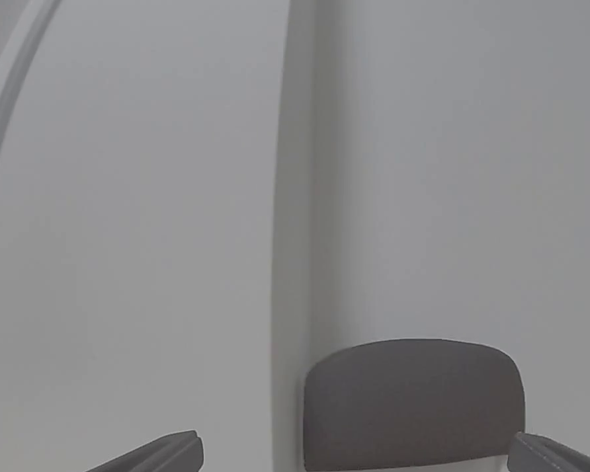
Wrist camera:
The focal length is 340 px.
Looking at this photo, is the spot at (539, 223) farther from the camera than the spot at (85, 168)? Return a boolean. true
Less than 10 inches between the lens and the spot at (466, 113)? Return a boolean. false
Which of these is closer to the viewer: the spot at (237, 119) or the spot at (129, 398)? spot at (129, 398)
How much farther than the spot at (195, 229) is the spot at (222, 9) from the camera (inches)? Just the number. 3.6
